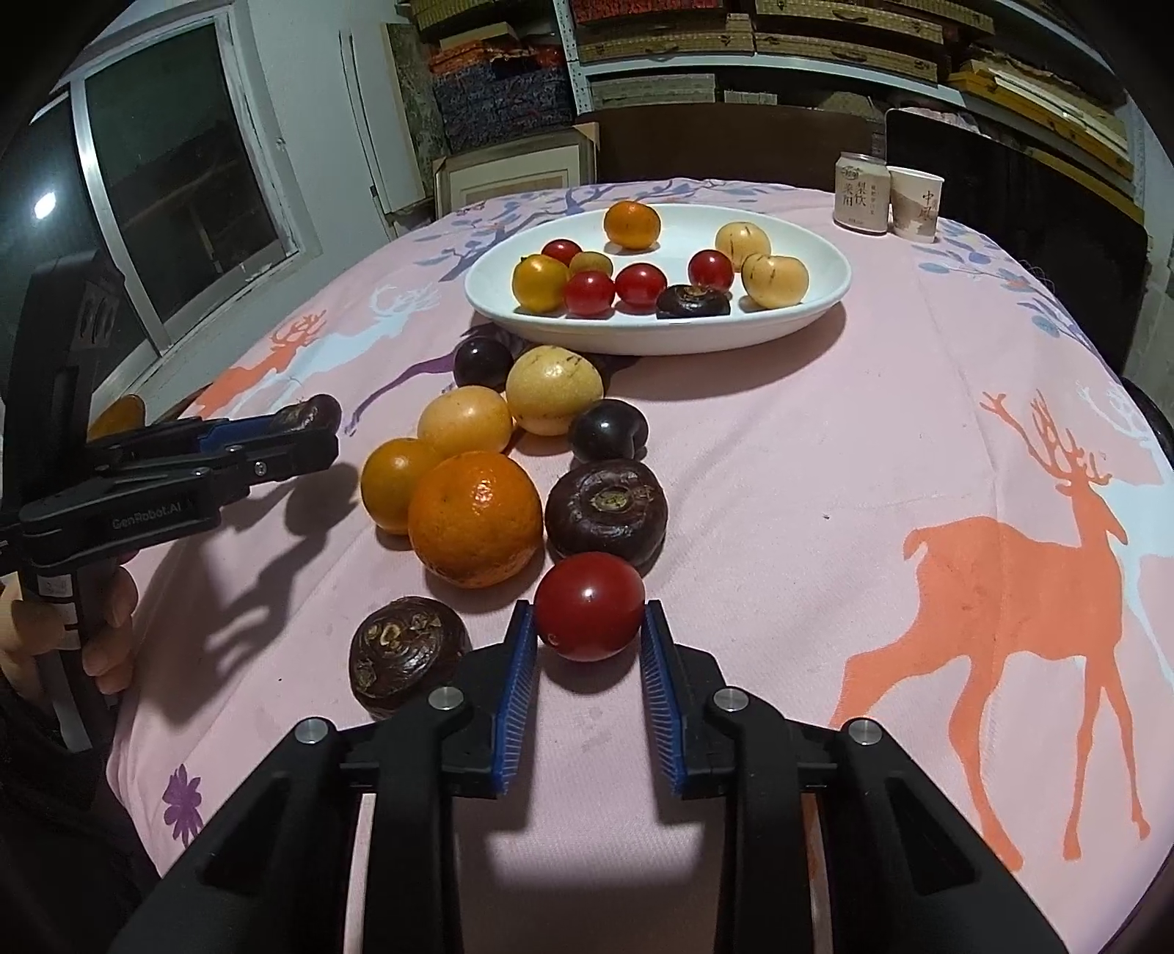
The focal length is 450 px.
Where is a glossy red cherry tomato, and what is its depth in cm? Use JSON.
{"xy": [589, 606], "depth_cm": 11.0}
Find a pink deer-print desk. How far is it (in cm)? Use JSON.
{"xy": [881, 441], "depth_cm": 16.8}
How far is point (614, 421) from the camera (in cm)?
16.9
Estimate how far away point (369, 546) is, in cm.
17.6
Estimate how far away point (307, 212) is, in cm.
101.3
